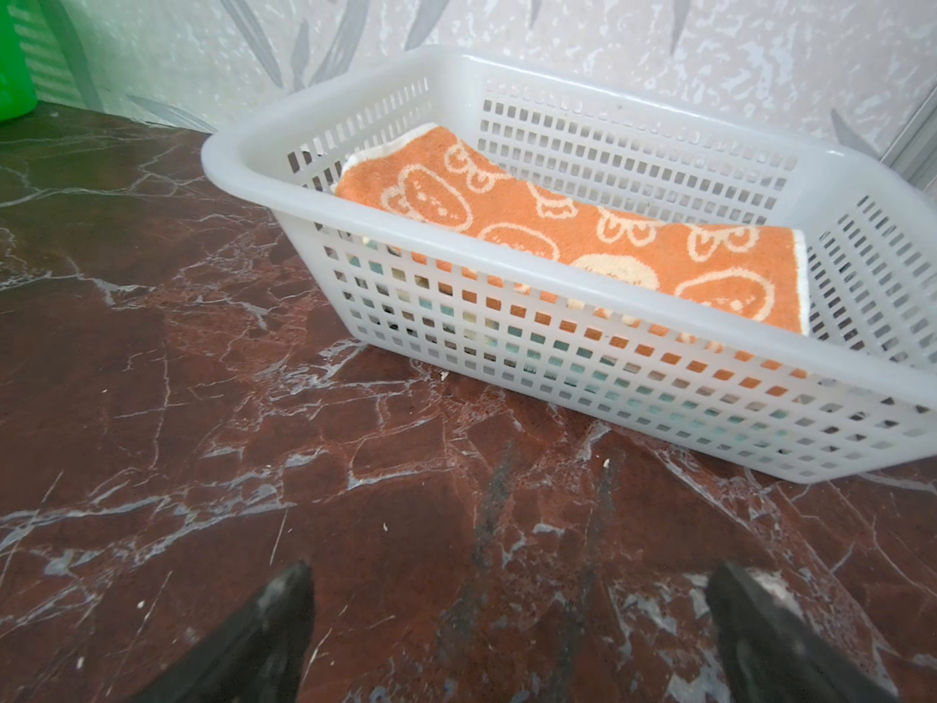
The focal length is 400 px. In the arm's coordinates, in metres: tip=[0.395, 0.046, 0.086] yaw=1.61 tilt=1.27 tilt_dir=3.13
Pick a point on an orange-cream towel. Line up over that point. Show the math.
Orange-cream towel: at (738, 269)
Going straight down, the gripper lands at: (473, 658)
Offset right in the image ≈ 0.138 m
Offset up in the image ≈ 0.161 m
Image right, in the arm's axes = (cos(yaw), sin(yaw)) = (cos(1.61), sin(1.61)) = (-0.039, 0.999)
Image up, in the arm's axes = (-sin(yaw), cos(yaw)) = (-0.999, -0.039)
Move = offset right * image right + offset up * image up = 0.138 * (-0.039, 0.999) + 0.161 * (-0.999, -0.039) = (-0.166, 0.132) m
Goal = tip + move = (0.395, 0.046) + (-0.166, 0.132) = (0.229, 0.178) m
Length of the move = sqrt((-0.166)^2 + 0.132^2) = 0.212 m
Lined up already (within 0.02 m)? 0.212 >= 0.02, so no
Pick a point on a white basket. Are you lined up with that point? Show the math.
White basket: at (933, 333)
Going straight down, the gripper lands at: (473, 658)
Offset right in the image ≈ 0.215 m
Offset up in the image ≈ 0.112 m
Image right, in the arm's axes = (cos(yaw), sin(yaw)) = (cos(1.61), sin(1.61)) = (-0.039, 0.999)
Image up, in the arm's axes = (-sin(yaw), cos(yaw)) = (-0.999, -0.039)
Move = offset right * image right + offset up * image up = 0.215 * (-0.039, 0.999) + 0.112 * (-0.999, -0.039) = (-0.120, 0.210) m
Goal = tip + move = (0.395, 0.046) + (-0.120, 0.210) = (0.275, 0.256) m
Length of the move = sqrt((-0.120)^2 + 0.210^2) = 0.242 m
Lined up (within 0.02 m)? 0.242 >= 0.02, so no
